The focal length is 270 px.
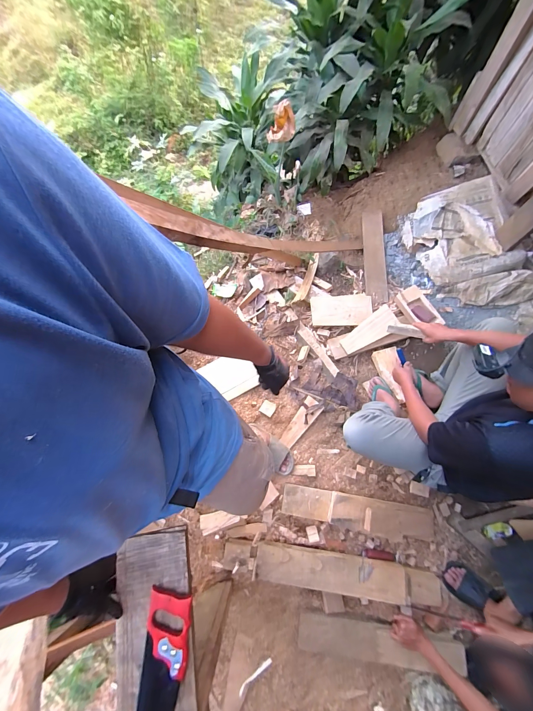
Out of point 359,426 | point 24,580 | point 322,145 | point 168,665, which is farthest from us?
point 322,145

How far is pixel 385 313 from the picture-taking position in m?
1.42

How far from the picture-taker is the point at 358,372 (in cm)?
142.9

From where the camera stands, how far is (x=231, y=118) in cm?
216.9

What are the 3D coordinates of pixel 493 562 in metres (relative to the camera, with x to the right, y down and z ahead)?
(0.917, 0.837, 1.085)

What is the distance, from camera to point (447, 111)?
1713 millimetres

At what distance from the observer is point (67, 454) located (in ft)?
0.57

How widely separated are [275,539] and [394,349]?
1.03 m

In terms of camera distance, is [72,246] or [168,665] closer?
[72,246]

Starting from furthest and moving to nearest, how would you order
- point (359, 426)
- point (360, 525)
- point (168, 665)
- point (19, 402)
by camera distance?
1. point (360, 525)
2. point (359, 426)
3. point (168, 665)
4. point (19, 402)

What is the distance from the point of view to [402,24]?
53.76 inches

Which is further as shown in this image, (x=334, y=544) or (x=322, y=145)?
(x=322, y=145)

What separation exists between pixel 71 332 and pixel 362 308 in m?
1.49

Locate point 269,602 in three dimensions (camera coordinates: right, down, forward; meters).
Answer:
(0.014, 1.012, 1.097)

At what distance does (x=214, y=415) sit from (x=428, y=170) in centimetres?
212.1

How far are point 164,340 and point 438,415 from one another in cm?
113.7

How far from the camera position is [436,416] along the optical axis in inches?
41.86

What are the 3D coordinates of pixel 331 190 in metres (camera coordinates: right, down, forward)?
(0.516, -1.302, 2.117)

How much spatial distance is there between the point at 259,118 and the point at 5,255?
2808 millimetres

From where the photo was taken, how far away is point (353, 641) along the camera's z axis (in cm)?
100.7

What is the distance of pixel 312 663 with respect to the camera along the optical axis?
3.384ft

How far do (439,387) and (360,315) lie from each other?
519 millimetres

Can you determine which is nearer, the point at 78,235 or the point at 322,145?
the point at 78,235
